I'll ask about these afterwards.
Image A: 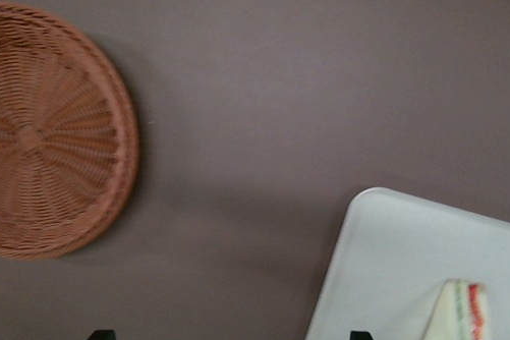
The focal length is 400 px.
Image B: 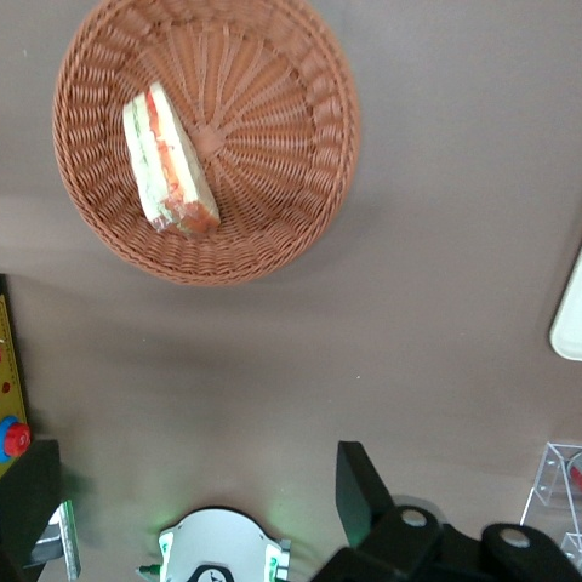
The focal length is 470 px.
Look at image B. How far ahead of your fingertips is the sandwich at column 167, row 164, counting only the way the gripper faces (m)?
0.275 m
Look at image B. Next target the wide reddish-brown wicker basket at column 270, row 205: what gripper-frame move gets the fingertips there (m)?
right by 0.051 m, up by 0.093 m and forward by 0.364 m
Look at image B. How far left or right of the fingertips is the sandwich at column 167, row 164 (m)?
left by 0.047 m
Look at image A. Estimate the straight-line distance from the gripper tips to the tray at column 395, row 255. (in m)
0.384 m
